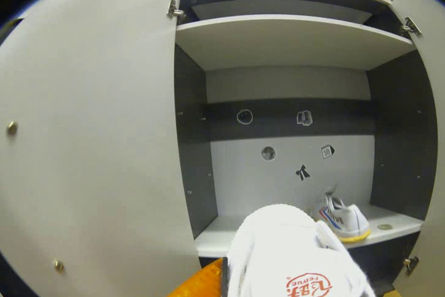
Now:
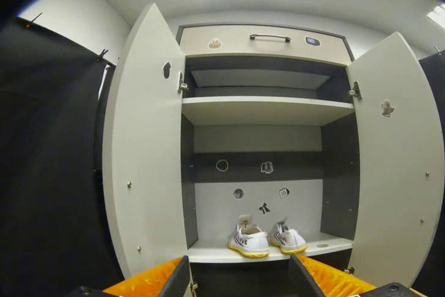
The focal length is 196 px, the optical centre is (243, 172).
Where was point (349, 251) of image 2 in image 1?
[416, 235]
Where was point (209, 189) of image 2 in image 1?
[229, 148]
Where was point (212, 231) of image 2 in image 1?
[236, 204]
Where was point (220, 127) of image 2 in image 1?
[238, 71]
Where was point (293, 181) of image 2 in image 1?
[339, 136]
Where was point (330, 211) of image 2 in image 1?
[385, 177]
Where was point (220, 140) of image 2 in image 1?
[240, 86]
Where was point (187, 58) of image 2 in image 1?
out of view
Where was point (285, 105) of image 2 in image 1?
[325, 31]
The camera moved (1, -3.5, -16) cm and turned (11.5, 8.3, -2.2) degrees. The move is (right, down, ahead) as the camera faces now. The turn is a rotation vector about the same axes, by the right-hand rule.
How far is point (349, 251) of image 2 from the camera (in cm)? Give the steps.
Same point in image 1: (416, 235)
Lens distortion: too large to triangulate
Estimated depth ≈ 44.4 cm
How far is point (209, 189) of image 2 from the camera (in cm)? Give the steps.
Same point in image 1: (229, 148)
Lens distortion: small
With the camera's turn undone = (229, 148) rotated by (-11.5, -8.3, 2.2) degrees = (200, 186)
Parallax in x = 200 − 209 = -9 px, too small to triangulate
Estimated depth ≈ 67.4 cm
